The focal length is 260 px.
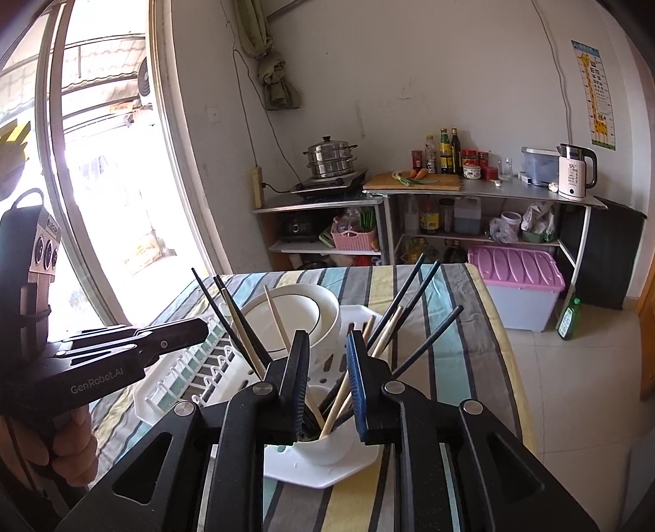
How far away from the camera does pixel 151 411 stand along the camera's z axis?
277 mm

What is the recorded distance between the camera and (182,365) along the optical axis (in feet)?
1.219

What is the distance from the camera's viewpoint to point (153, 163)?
227.4 cm

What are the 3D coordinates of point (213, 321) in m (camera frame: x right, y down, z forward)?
(-0.232, 0.112, 0.480)

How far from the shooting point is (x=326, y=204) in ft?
3.929

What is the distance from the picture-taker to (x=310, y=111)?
1.451 metres

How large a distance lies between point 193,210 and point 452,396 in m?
1.307

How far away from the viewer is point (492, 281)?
100.9cm

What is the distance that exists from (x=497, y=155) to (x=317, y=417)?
152.5 cm

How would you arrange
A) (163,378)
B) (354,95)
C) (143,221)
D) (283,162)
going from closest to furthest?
(163,378) < (354,95) < (283,162) < (143,221)

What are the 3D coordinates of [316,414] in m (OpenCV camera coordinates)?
(-0.011, 0.142, 0.218)

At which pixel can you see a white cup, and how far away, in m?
[327,447], 0.191 m

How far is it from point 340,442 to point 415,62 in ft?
5.416

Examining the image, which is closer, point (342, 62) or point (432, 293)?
point (432, 293)

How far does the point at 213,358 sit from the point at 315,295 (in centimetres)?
21.1

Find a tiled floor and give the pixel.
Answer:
[578,390]

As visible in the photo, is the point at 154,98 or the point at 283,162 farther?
the point at 283,162

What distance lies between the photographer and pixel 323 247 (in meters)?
1.398

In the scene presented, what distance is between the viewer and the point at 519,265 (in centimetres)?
104.9

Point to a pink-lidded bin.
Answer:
[519, 282]
